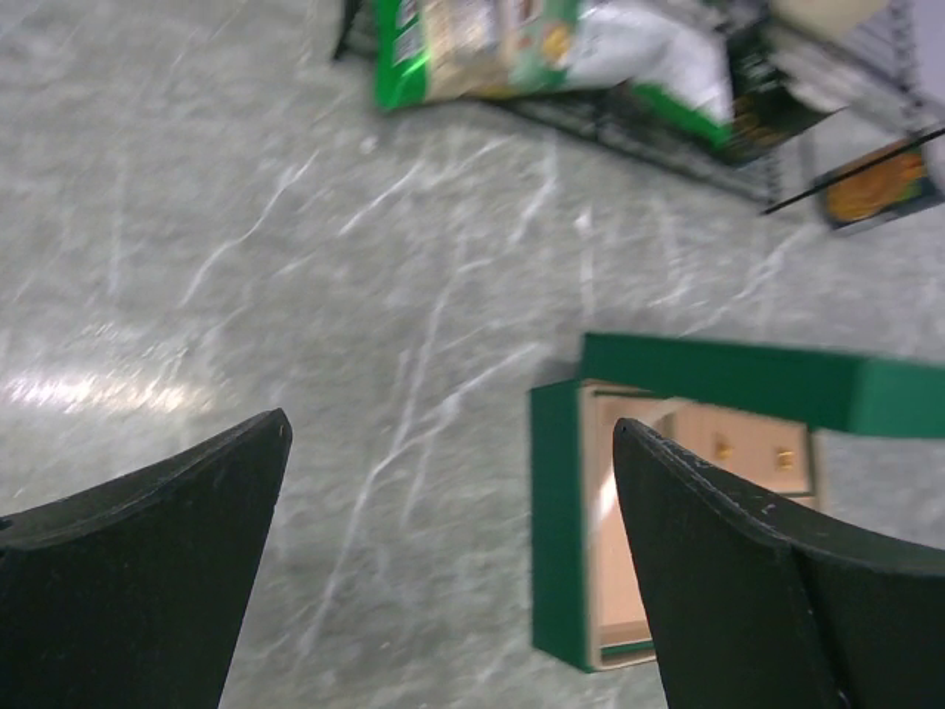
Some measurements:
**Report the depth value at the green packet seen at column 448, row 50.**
336 mm

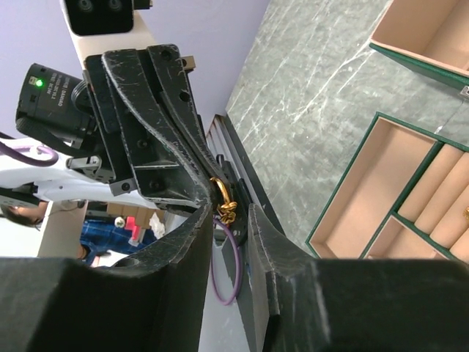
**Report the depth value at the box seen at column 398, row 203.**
229 mm

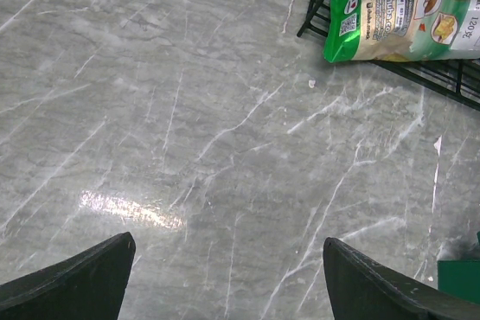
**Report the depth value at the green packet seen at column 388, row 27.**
320 mm

